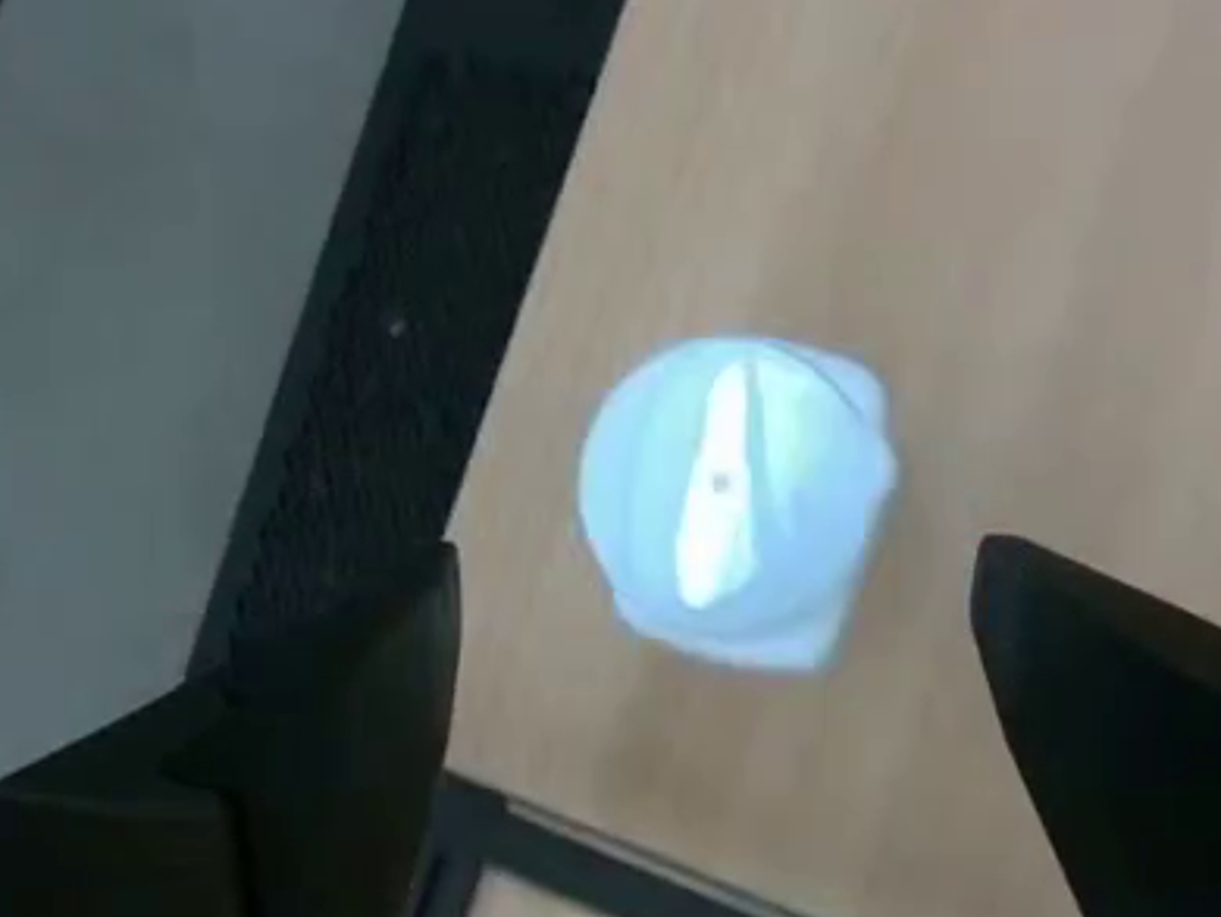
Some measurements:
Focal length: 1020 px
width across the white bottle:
3.9 centimeters
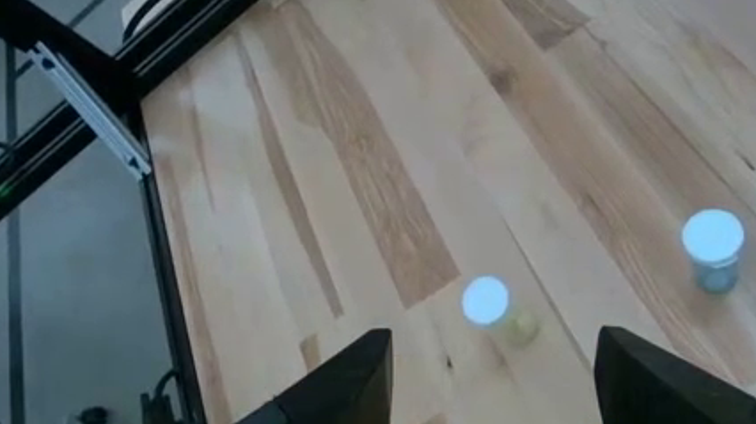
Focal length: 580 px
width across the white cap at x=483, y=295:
2.6 centimeters
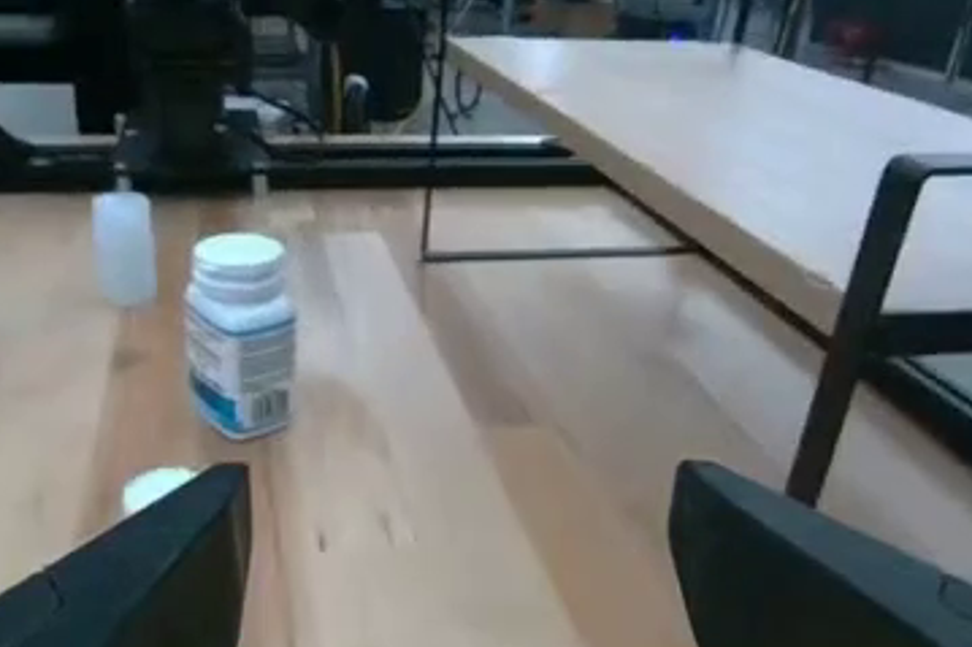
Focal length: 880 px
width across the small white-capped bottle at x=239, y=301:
4.7 centimeters
